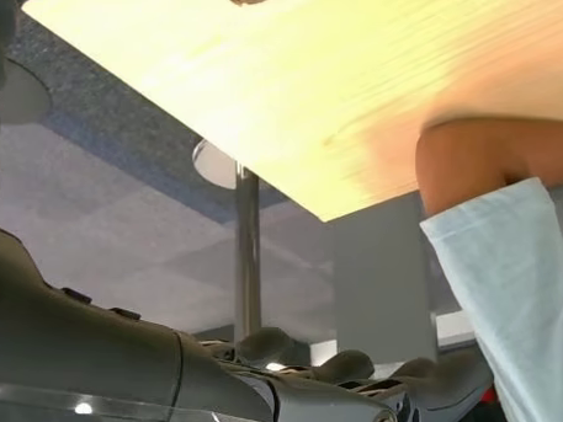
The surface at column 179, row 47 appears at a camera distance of 44.0cm.
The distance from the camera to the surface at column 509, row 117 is 48.9cm.
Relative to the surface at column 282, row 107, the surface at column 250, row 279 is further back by 101.9cm.
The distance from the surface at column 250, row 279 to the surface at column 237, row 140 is 101.2cm.
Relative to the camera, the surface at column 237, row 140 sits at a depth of 53.6cm.
